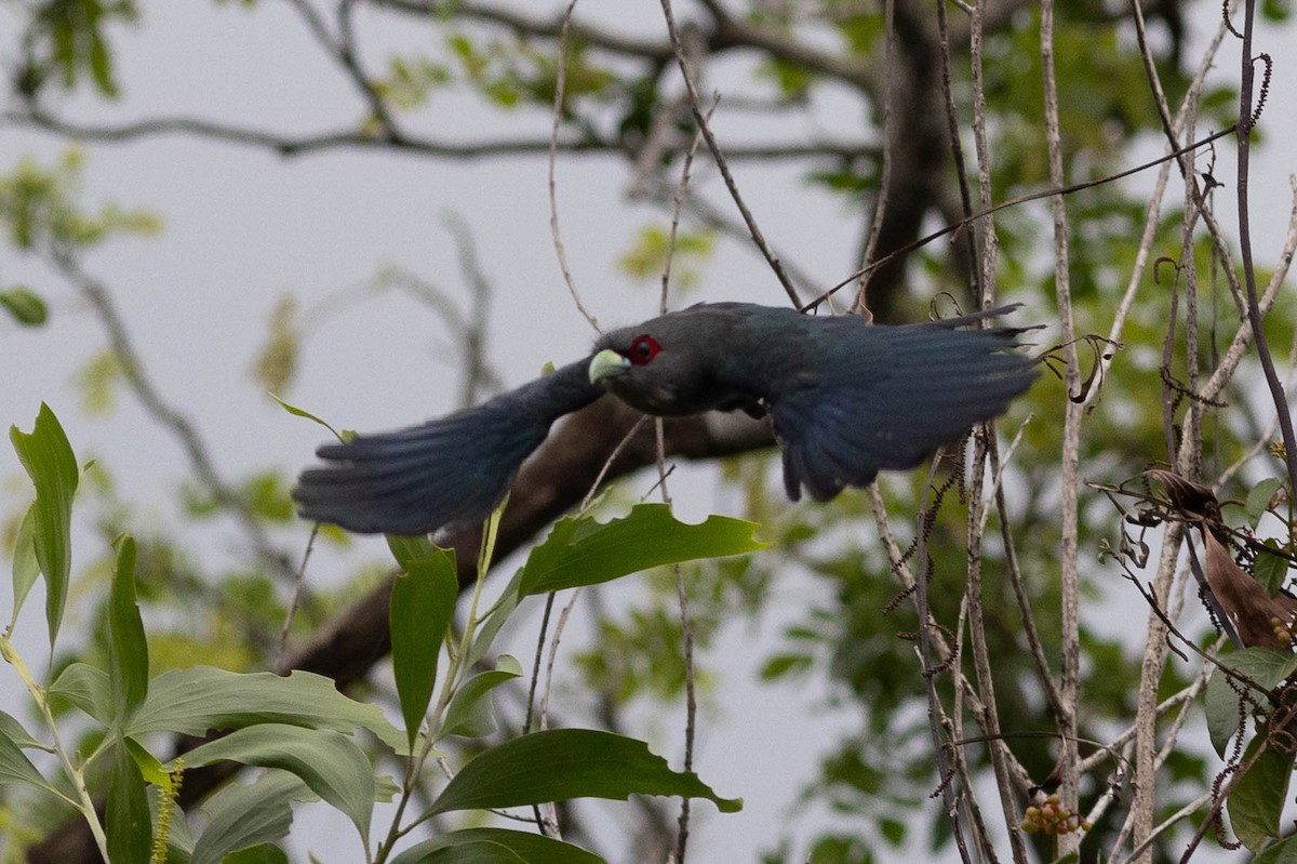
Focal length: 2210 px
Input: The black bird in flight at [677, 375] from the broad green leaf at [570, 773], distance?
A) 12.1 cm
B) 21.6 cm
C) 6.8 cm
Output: B
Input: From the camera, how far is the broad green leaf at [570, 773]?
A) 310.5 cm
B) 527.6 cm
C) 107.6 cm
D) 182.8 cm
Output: C
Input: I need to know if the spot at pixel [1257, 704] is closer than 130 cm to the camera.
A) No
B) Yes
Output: B
